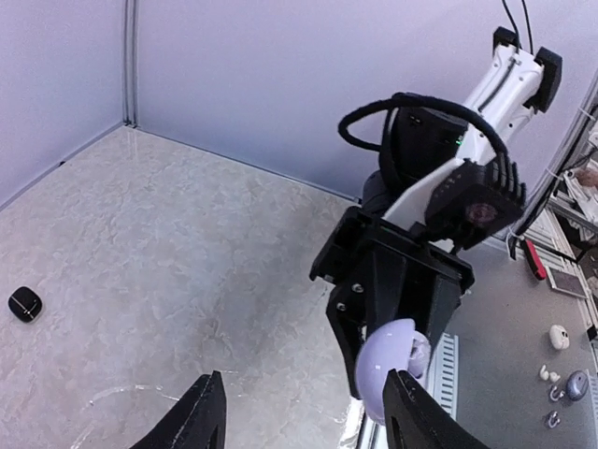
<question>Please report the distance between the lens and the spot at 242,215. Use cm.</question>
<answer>57.7 cm</answer>
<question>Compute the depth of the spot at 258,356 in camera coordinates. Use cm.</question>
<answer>38.9 cm</answer>
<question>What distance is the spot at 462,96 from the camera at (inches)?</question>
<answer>21.9 in</answer>
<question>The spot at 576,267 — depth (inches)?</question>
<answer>26.7 in</answer>
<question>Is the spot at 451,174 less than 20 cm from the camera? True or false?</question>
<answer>true</answer>
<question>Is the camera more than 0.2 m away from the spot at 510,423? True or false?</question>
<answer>true</answer>
